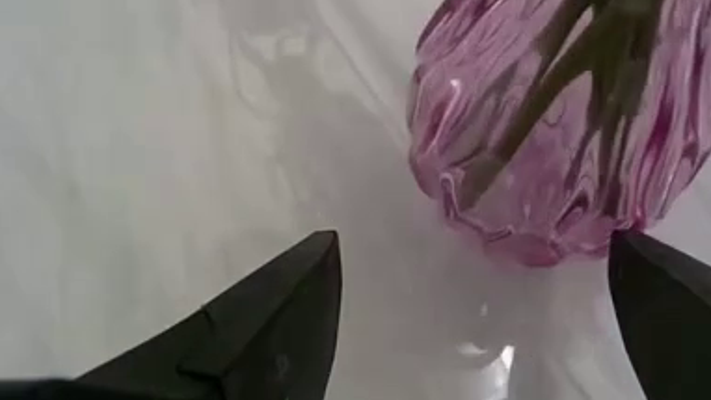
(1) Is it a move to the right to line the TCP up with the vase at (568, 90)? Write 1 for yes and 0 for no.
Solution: 1
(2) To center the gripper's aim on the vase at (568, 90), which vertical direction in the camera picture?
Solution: up
